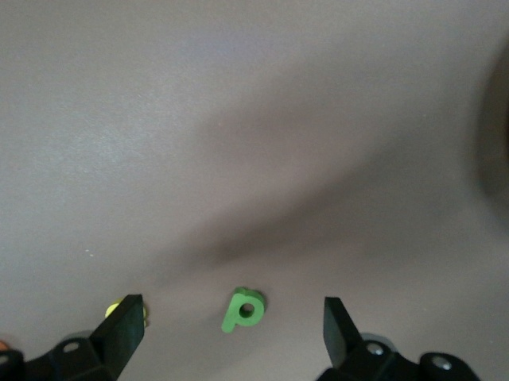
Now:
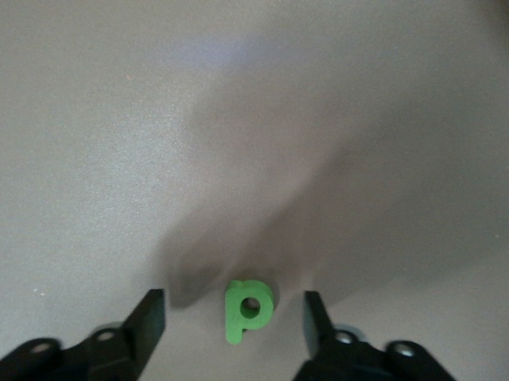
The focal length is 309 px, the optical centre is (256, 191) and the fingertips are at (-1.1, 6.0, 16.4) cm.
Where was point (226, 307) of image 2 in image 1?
[229, 306]
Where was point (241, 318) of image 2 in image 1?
[237, 316]
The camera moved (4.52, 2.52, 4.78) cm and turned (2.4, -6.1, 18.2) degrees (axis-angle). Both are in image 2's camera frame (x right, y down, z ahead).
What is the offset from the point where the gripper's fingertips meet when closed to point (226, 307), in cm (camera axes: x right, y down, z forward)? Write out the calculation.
Same point in image 1: (229, 306)
Lens distortion: small
Without the rotation = (229, 306) rotated by (-2.4, 6.1, -18.2) degrees = (301, 319)
Parallax in x = 301 - 226 = 75 px
Pixels from centre = 301 - 256 = 45 px
Depth = (focal length · move right - pixels from centre · move ahead) / parallax = (309 · 4.52 - 45 · 4.78) / 75 = (1396.68 - 215.1) / 75 = 1181.58 / 75 = 15.8 cm
Right of the camera = (x - centre x) · depth / focal length = (226 - 256) · 15.8 / 309 = -1.5 cm
Down from the camera = (y - centre y) · depth / focal length = (307 - 191) · 15.8 / 309 = 5.9 cm
Offset = (right, down, depth) - fingertips = (-1.5, 5.9, 15.8) - (-1.1, 6.0, 16.4) = (-0.4, -0.1, -0.6) cm
Would the fingertips close on that exact spot? yes
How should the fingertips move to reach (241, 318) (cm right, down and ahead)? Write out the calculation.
Same point in image 1: (237, 316)
Lens distortion: small
Without the rotation = (237, 316) rotated by (-2.4, 6.1, -18.2) degrees = (312, 326)
Parallax in x = 312 - 241 = 71 px
Pixels from centre = 312 - 256 = 56 px
Depth = (focal length · move right - pixels from centre · move ahead) / parallax = (309 · 4.52 - 56 · 4.78) / 71 = (1396.68 - 267.68) / 71 = 1129 / 71 = 15.9 cm
Right of the camera = (x - centre x) · depth / focal length = (241 - 256) · 15.9 / 309 = -0.8 cm
Down from the camera = (y - centre y) · depth / focal length = (318 - 191) · 15.9 / 309 = 6.5 cm
Offset = (right, down, depth) - fingertips = (-0.8, 6.5, 15.9) - (-1.1, 6.0, 16.4) = (0.3, 0.5, -0.5) cm
Would the fingertips close on that exact spot? yes
